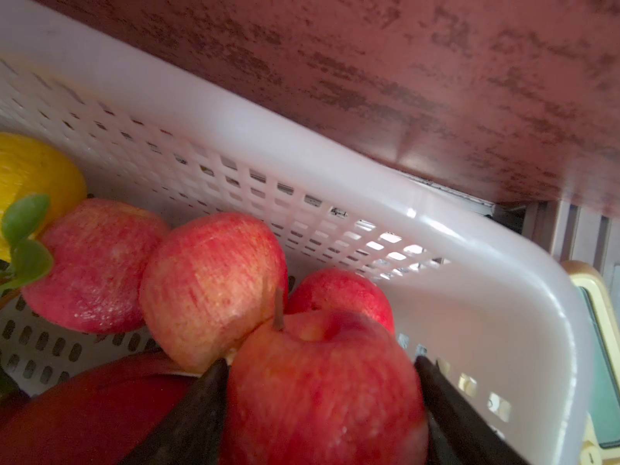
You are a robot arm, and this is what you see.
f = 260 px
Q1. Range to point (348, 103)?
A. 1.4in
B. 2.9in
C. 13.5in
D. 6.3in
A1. D

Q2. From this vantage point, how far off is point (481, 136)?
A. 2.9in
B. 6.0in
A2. B

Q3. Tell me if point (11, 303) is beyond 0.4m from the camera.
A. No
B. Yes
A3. A

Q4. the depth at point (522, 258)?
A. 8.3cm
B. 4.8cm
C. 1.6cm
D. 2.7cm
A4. A

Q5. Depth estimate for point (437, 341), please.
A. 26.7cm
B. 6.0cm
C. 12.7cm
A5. C

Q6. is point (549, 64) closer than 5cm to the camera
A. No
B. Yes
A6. A

